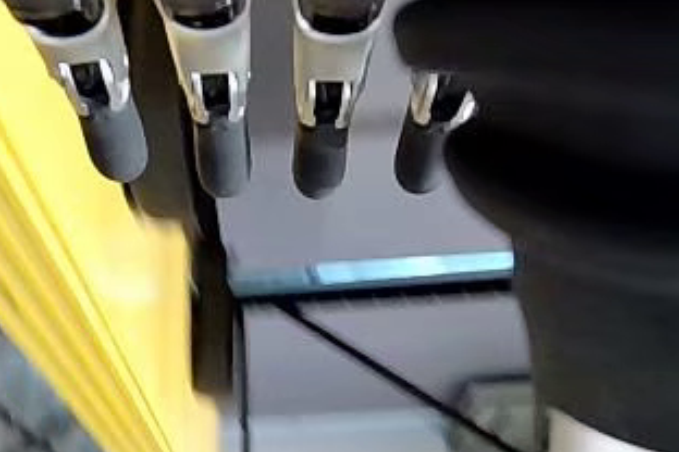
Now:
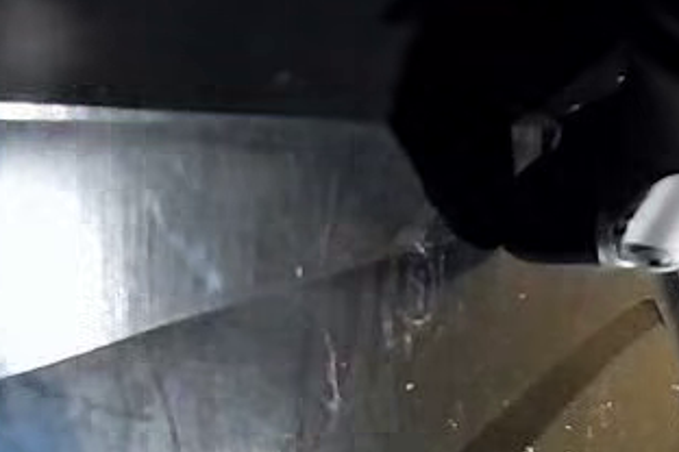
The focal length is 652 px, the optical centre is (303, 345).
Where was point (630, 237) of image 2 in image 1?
moved
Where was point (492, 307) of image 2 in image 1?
out of view
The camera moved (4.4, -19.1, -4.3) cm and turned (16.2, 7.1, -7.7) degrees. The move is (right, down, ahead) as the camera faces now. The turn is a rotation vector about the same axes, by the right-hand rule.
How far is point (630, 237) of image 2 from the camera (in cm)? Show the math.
Same point in image 1: it moved, so can't triangulate
Depth ≈ 7.3 cm
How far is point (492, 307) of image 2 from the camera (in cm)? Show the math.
Same point in image 1: out of view, so can't triangulate
Depth ≈ 11.6 cm
